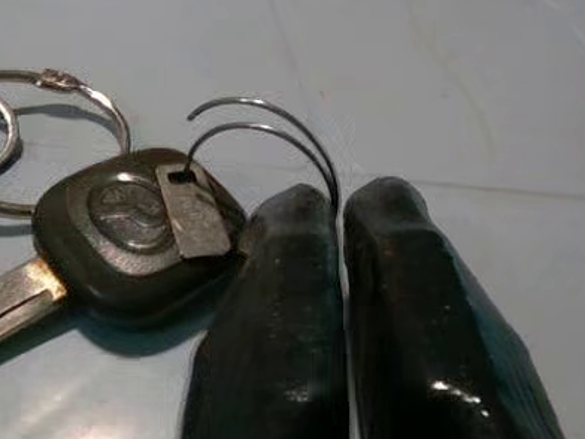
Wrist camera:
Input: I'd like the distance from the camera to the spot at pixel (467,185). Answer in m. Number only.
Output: 0.136
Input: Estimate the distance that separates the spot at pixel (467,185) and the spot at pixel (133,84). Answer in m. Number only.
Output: 0.081
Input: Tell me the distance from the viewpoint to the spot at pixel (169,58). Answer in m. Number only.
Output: 0.151
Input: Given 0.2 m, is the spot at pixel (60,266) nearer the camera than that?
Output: Yep
